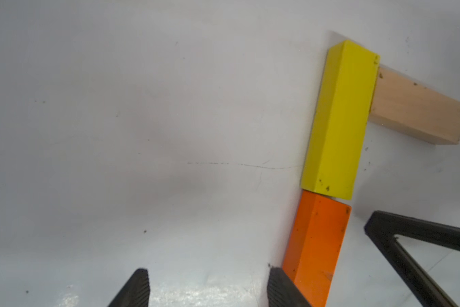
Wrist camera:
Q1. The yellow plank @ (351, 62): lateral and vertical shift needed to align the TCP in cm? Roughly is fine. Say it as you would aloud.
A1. Right: nine centimetres; up: seven centimetres

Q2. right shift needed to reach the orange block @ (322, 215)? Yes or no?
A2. Yes

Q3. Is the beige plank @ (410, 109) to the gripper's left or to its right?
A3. Right

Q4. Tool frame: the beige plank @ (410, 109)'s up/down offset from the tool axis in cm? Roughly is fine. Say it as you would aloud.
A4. Up: four centimetres

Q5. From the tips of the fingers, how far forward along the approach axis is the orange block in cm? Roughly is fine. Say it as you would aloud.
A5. Five centimetres

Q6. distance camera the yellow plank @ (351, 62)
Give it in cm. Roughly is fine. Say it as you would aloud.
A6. Fourteen centimetres

